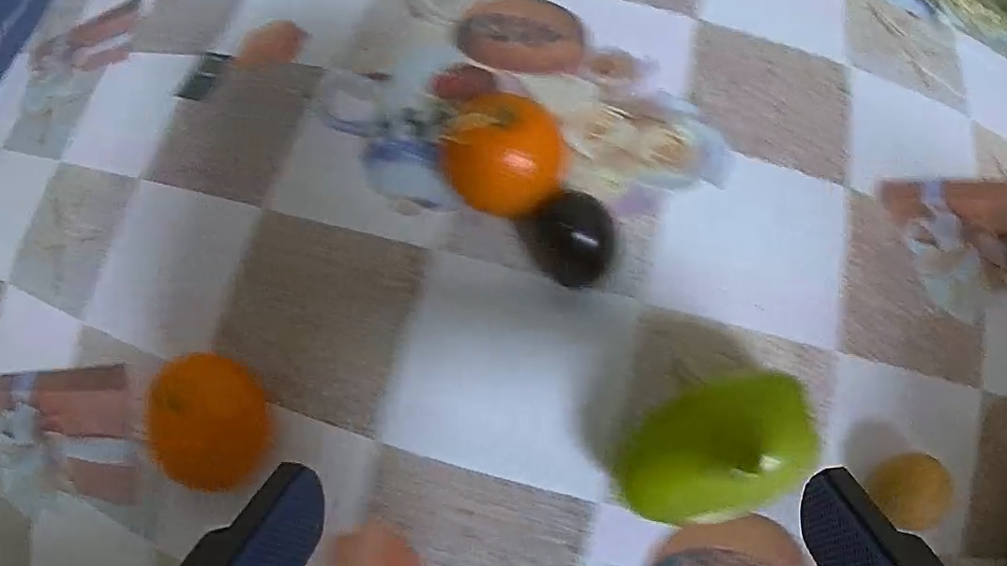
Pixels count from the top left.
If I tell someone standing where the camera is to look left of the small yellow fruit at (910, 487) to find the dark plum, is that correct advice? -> yes
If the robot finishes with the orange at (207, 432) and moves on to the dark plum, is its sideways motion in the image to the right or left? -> right
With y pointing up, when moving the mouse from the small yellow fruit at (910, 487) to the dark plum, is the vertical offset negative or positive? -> positive
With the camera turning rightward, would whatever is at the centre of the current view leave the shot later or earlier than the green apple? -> earlier
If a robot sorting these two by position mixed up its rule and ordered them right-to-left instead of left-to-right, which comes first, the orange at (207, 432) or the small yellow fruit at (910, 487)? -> the small yellow fruit
